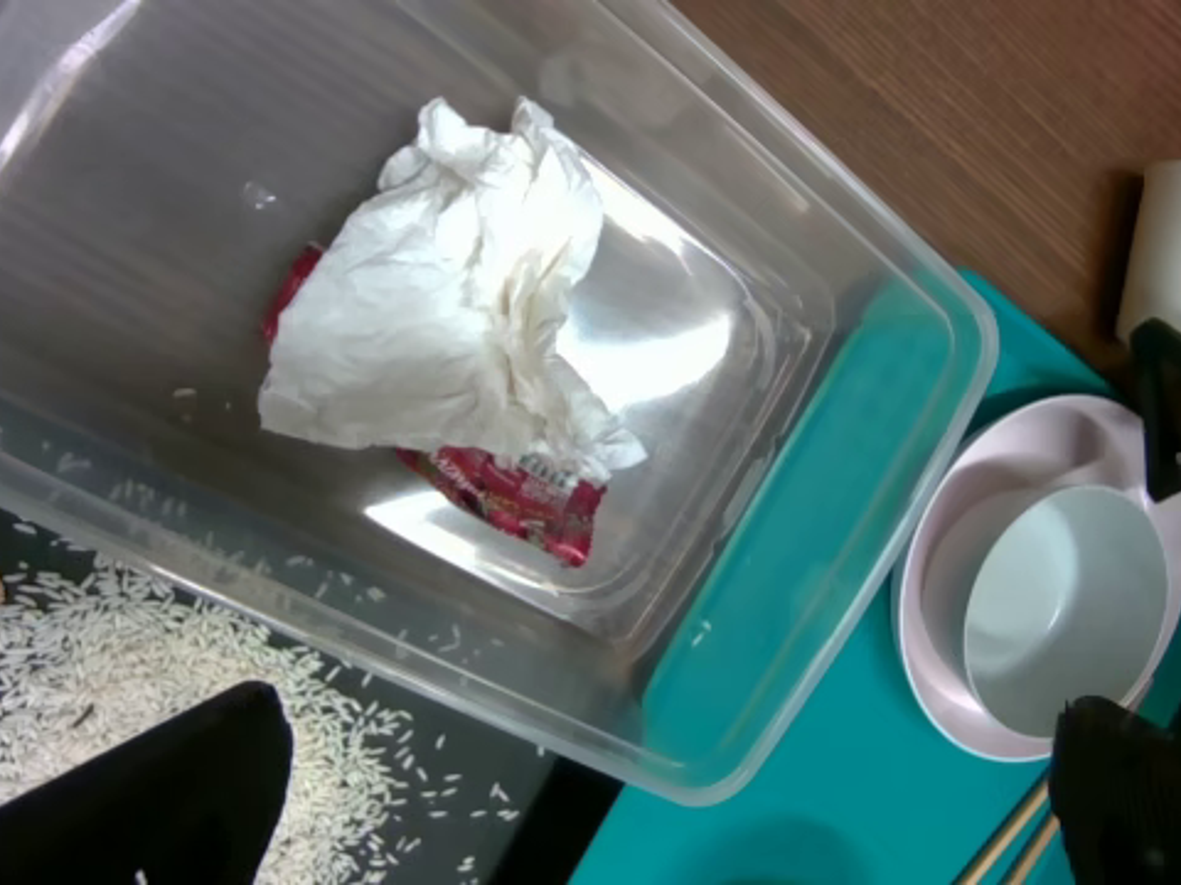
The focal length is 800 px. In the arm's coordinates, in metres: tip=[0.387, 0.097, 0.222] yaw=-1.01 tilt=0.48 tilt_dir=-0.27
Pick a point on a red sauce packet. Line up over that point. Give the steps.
Red sauce packet: at (537, 502)
Going straight down, the gripper lands at: (471, 469)
Gap right in the picture ≈ 0.023 m
Gap up in the picture ≈ -0.014 m
Picture right, in the arm's axes = (cos(yaw), sin(yaw)) = (cos(-1.01), sin(-1.01)) = (0.532, -0.847)
Picture up, in the arm's axes = (-sin(yaw), cos(yaw)) = (0.847, 0.532)
Move = gap right × picture right + gap up × picture up = 0.023 × (0.532, -0.847) + (-0.014) × (0.847, 0.532) = (0.000, -0.027) m
New position = tip + move = (0.387, 0.097) + (0.000, -0.027) = (0.387, 0.070) m
Length of the move = √(0.000² + (-0.027)²) = 0.027 m
Lined up before moving (within 0.02 m)? 0.027 ≥ 0.02, so no
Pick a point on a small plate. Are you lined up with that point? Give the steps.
Small plate: at (1061, 443)
Going straight down, the gripper lands at: (471, 469)
Gap right in the picture ≈ 0.290 m
Gap up in the picture ≈ -0.007 m, after correcting for the viewing angle (in raw pixels, the point is above the landing spot)
Picture right, in the arm's axes = (cos(yaw), sin(yaw)) = (cos(-1.01), sin(-1.01)) = (0.532, -0.847)
Picture up, in the arm's axes = (-sin(yaw), cos(yaw)) = (0.847, 0.532)
Move = gap right × picture right + gap up × picture up = 0.290 × (0.532, -0.847) + (-0.007) × (0.847, 0.532) = (0.148, -0.249) m
New position = tip + move = (0.387, 0.097) + (0.148, -0.249) = (0.535, -0.152) m
Length of the move = √(0.148² + (-0.249)²) = 0.290 m
Lined up (within 0.02 m)? 0.290 ≥ 0.02, so no
